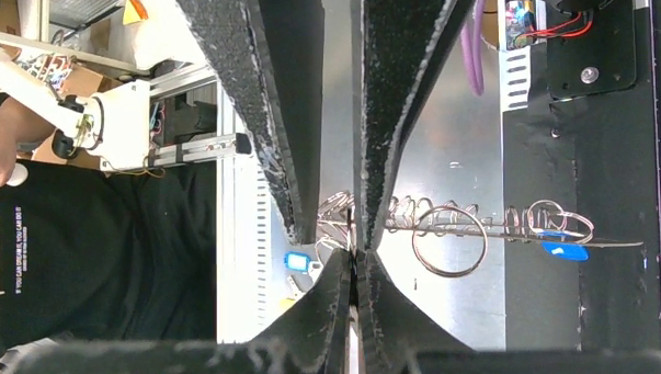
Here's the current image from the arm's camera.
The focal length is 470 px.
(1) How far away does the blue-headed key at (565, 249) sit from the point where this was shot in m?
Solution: It's roughly 0.405 m from the lens.
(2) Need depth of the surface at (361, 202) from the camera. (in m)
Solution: Looks like 0.113 m.
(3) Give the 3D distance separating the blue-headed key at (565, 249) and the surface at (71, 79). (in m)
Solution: That's roughly 2.409 m.
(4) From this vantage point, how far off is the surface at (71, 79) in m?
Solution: 2.278 m from the camera.
